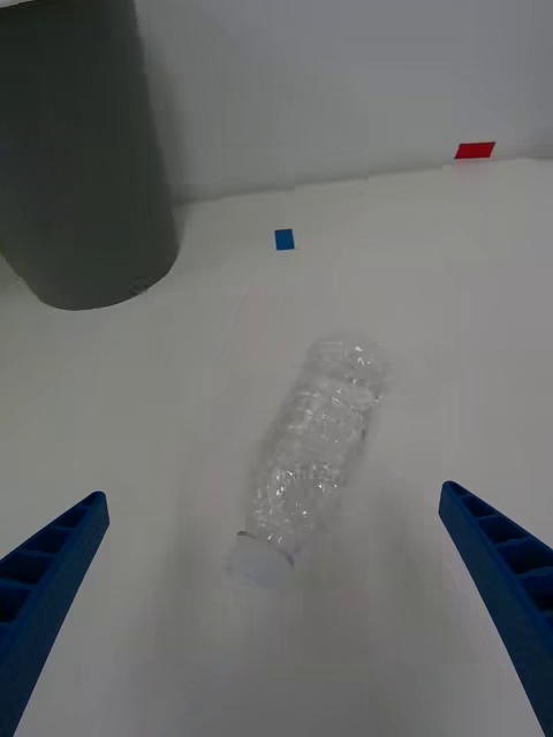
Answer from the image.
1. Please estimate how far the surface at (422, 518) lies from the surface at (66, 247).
33.8 cm
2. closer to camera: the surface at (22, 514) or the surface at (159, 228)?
the surface at (22, 514)
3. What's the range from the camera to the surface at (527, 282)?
39.8 cm
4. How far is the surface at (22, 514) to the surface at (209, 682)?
16.4 cm
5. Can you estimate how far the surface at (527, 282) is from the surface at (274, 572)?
32.8 cm
